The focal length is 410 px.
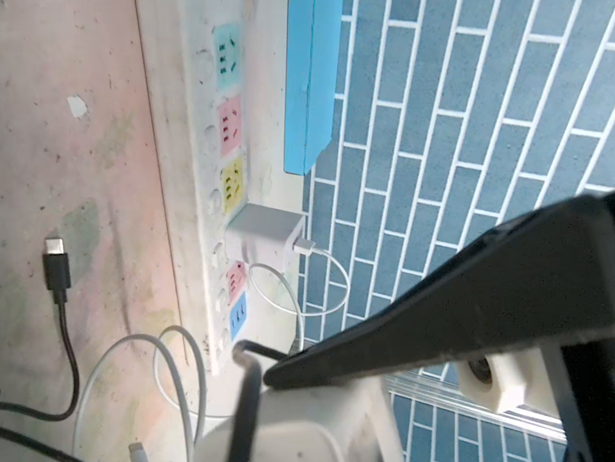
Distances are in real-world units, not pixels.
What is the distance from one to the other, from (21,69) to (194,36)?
0.307 ft

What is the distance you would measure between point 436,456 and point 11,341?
0.726 meters

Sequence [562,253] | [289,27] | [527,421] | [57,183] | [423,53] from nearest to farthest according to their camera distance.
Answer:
[562,253] < [57,183] < [289,27] < [423,53] < [527,421]

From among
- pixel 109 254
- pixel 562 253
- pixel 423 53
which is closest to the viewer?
pixel 562 253

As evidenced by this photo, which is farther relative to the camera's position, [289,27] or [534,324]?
[289,27]

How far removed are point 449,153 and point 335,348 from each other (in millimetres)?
545

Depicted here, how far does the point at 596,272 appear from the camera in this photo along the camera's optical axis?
0.068m

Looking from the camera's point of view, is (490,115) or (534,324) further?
(490,115)

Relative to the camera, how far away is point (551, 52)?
50.4cm

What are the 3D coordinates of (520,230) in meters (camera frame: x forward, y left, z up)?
(0.075, -0.038, 0.000)

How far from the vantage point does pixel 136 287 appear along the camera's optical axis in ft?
0.891

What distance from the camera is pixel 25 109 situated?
0.559ft

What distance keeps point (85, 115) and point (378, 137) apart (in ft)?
1.526

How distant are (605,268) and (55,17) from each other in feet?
0.690

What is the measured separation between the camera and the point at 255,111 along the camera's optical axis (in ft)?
1.354

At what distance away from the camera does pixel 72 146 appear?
0.649 ft

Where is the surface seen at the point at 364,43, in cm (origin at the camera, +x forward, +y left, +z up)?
(56.0, -7.4, 22.8)

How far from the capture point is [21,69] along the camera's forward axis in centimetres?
16.5

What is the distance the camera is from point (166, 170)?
0.270 m

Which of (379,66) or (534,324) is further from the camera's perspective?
(379,66)

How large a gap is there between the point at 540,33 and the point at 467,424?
600 mm

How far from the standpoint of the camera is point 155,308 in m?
0.301

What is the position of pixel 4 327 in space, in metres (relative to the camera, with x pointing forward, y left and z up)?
(0.177, 0.136, -0.040)
